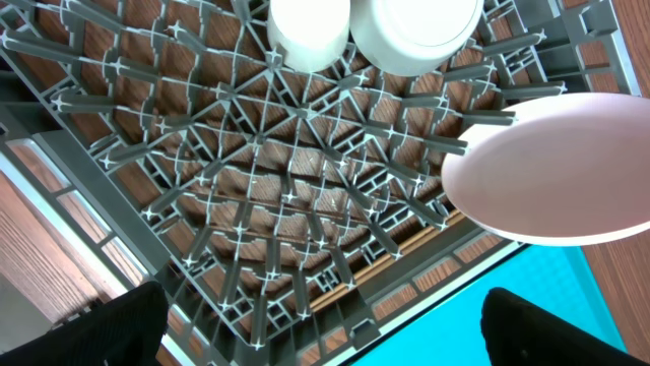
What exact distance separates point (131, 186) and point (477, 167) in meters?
0.357

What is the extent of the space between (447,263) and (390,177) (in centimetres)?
11.0

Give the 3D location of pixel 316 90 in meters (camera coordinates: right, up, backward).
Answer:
(-0.011, 0.098, -0.347)

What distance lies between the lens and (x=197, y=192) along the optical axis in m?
0.352

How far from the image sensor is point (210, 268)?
370mm

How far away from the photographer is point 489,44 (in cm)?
35.7

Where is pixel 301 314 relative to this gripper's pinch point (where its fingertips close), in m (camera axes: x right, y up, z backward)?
(-0.024, -0.096, -0.231)

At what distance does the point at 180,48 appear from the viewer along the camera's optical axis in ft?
1.072

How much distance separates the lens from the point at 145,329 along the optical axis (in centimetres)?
8.5

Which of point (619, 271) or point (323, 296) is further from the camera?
point (619, 271)

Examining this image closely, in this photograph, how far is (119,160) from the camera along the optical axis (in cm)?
28.2

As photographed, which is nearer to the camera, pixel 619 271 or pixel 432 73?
pixel 432 73

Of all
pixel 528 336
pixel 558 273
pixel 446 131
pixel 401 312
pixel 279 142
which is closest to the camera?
pixel 528 336

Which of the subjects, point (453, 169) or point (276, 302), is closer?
point (453, 169)

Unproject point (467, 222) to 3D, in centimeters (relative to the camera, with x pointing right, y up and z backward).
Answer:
(16.1, -4.3, -37.5)

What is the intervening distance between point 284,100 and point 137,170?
170 millimetres

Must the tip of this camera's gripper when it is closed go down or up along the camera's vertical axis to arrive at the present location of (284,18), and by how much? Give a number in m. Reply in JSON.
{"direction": "up", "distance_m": 0.152}

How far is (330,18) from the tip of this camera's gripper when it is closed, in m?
0.211

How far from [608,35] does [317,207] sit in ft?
1.050

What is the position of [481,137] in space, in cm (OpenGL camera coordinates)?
(16.5, 4.9, -34.9)

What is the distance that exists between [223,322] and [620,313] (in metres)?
0.576

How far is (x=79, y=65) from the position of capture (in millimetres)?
313

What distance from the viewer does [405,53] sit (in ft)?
0.905

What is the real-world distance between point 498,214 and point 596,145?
110mm

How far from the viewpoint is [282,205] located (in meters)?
0.371

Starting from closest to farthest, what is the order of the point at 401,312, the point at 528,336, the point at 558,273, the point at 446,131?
1. the point at 528,336
2. the point at 401,312
3. the point at 446,131
4. the point at 558,273

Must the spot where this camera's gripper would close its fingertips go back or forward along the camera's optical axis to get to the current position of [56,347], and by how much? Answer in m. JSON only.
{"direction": "back", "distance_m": 0.036}
